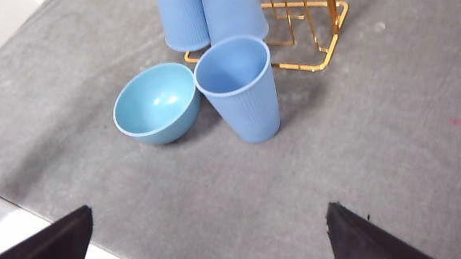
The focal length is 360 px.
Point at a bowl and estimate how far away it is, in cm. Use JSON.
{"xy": [158, 105], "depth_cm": 51.7}
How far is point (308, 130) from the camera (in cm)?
42.0
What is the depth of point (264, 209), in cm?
38.4
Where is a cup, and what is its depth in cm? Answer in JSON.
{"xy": [232, 74], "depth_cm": 42.2}
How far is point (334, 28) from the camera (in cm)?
48.1
